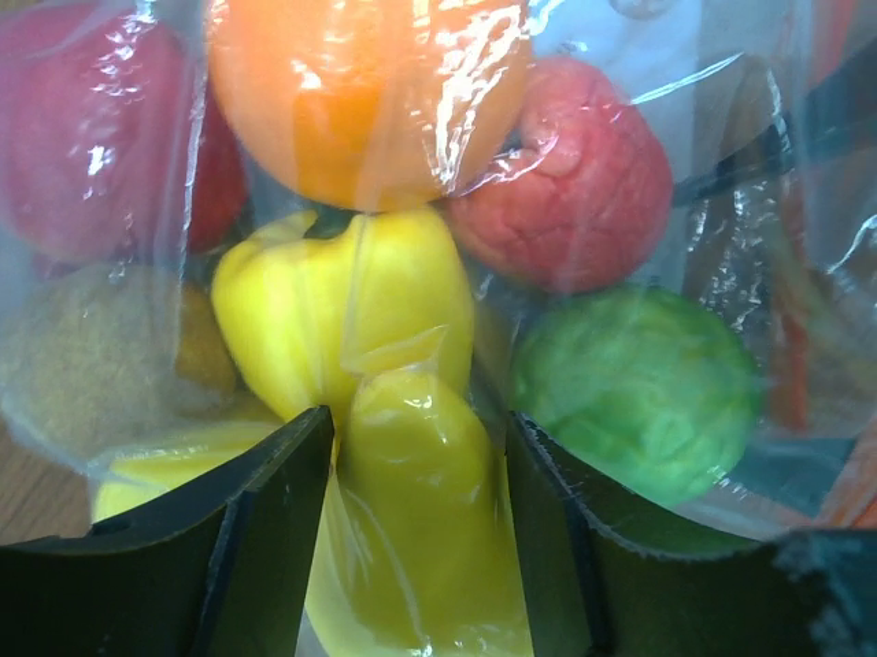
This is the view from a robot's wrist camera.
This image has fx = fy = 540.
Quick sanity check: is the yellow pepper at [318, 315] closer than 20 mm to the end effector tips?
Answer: no
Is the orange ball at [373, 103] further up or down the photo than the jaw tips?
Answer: The orange ball at [373, 103] is further up in the photo.
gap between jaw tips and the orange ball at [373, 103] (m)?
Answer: 0.083 m away.
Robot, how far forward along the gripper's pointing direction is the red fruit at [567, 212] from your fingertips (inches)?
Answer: 1.9 in from the fingertips.
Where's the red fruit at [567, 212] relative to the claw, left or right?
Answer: The red fruit at [567, 212]? right.
